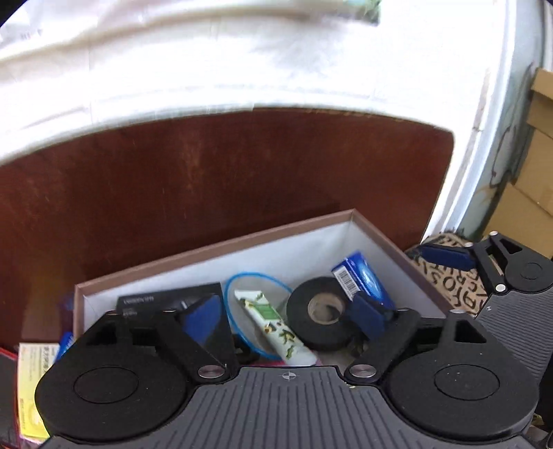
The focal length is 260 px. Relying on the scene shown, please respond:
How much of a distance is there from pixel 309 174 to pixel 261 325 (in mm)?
150

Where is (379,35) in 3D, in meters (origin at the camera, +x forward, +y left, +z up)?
(0.226, -0.110, 0.239)

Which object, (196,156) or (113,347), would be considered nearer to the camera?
(113,347)

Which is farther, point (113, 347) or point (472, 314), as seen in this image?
point (472, 314)

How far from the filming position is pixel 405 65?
27.1 centimetres

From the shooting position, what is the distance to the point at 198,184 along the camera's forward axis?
19.8 cm

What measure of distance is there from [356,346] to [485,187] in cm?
84.8

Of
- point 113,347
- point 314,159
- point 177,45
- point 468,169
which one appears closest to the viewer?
point 113,347

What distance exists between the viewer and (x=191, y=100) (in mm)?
184

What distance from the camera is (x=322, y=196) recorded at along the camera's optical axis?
27.4 cm

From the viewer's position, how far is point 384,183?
316mm

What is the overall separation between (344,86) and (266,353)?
283mm

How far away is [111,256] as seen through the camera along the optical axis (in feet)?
0.618

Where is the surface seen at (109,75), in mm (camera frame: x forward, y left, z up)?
(132, 135, 121)

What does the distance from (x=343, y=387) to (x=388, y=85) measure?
13.56 inches

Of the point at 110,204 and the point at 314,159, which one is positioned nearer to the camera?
the point at 110,204

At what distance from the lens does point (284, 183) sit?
0.791 feet

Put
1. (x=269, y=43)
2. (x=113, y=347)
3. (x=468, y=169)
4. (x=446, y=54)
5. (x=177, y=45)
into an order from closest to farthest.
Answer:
(x=113, y=347), (x=177, y=45), (x=269, y=43), (x=446, y=54), (x=468, y=169)

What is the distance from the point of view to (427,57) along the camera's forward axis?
27.9 centimetres

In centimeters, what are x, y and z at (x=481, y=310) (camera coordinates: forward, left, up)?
(11.5, -11.4, -4.4)

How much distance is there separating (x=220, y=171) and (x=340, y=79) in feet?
0.553

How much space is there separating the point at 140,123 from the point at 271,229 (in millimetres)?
156

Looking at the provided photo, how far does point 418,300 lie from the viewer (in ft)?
0.752
